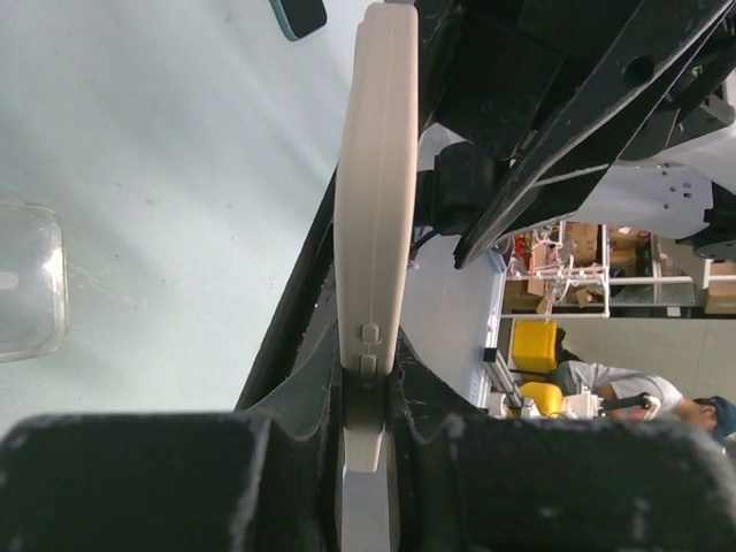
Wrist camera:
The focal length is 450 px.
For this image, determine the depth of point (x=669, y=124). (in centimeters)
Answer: 25.0 centimeters
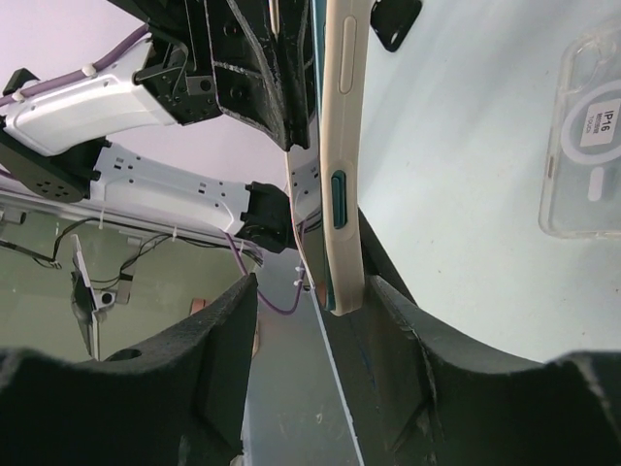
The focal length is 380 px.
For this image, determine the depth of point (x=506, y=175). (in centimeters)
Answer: 31.9 centimeters
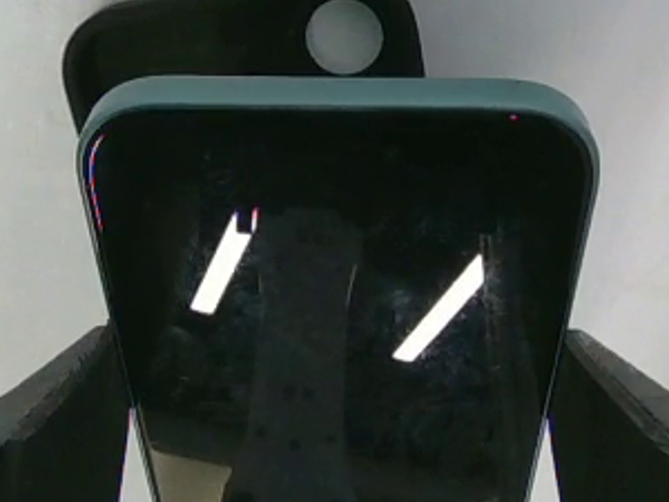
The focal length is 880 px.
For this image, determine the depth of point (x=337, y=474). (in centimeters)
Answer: 15.4 centimeters
